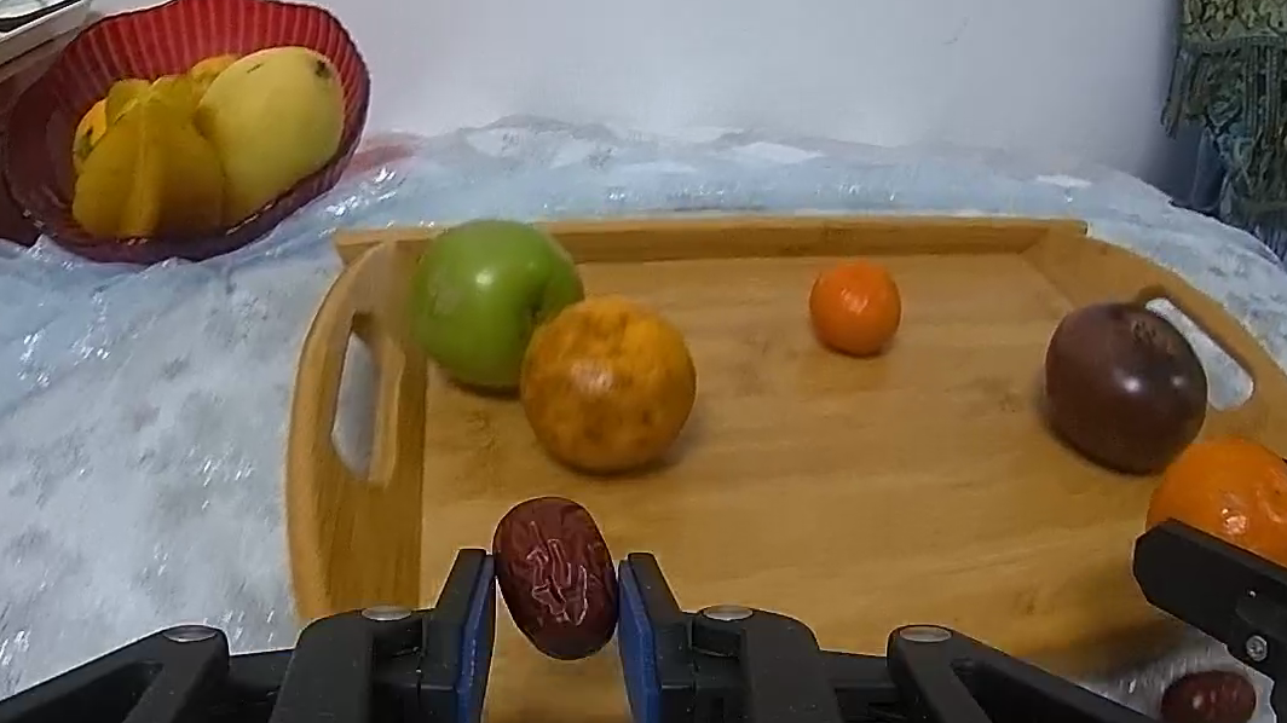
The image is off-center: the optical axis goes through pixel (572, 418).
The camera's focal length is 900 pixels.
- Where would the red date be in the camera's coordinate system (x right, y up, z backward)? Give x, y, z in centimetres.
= (-0.1, -4.0, -14.8)
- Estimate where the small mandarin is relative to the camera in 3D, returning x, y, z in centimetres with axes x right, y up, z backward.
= (11.0, 1.7, -32.7)
